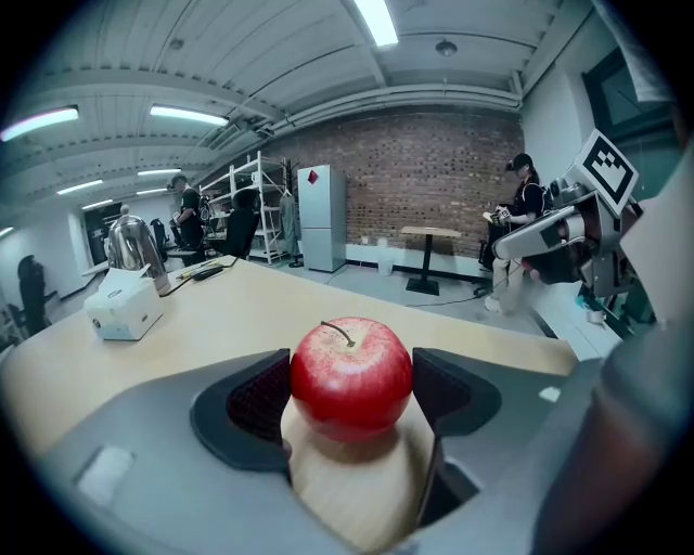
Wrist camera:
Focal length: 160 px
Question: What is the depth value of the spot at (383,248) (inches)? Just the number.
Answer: 101.7

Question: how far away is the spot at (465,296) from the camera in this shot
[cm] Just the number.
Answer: 178.3

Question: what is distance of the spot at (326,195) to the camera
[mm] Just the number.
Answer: 2029

